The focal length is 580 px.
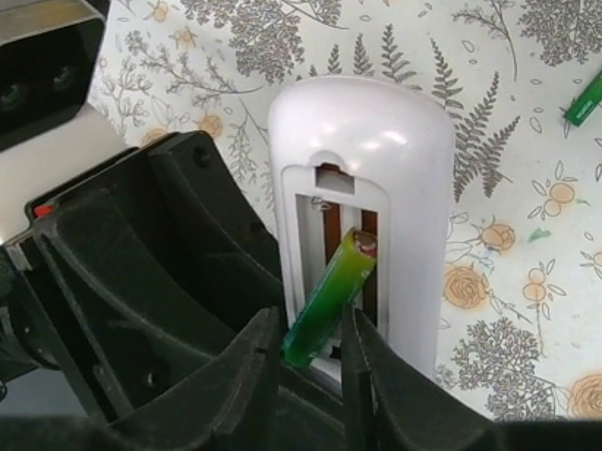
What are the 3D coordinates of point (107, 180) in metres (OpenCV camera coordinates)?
(-0.061, -0.014, 0.182)

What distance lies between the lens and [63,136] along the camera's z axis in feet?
0.612

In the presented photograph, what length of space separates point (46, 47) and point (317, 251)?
90 millimetres

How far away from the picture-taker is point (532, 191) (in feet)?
1.078

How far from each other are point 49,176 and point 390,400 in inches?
5.48

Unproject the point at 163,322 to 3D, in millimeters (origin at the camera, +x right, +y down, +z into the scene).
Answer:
(-39, 28, 163)

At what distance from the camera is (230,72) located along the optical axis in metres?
0.414

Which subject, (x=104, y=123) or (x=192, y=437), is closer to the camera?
(x=192, y=437)

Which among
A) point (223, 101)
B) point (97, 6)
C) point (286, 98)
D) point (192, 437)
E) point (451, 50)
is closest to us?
point (192, 437)

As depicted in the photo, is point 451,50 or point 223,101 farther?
point 223,101

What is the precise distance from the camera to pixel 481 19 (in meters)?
0.326

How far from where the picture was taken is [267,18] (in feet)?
1.286

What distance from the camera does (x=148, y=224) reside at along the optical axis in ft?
0.634

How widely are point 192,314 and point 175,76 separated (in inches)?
12.20

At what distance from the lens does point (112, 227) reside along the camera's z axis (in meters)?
0.165

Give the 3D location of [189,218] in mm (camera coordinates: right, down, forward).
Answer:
(-38, -2, 198)

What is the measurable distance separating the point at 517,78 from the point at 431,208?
22.8 cm

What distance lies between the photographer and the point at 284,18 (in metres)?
0.386

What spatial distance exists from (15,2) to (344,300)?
0.114 meters

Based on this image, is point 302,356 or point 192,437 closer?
point 192,437

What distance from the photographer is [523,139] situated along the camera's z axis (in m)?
0.326

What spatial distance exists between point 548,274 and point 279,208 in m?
0.241

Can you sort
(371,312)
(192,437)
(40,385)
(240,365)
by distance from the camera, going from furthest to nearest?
1. (40,385)
2. (371,312)
3. (240,365)
4. (192,437)
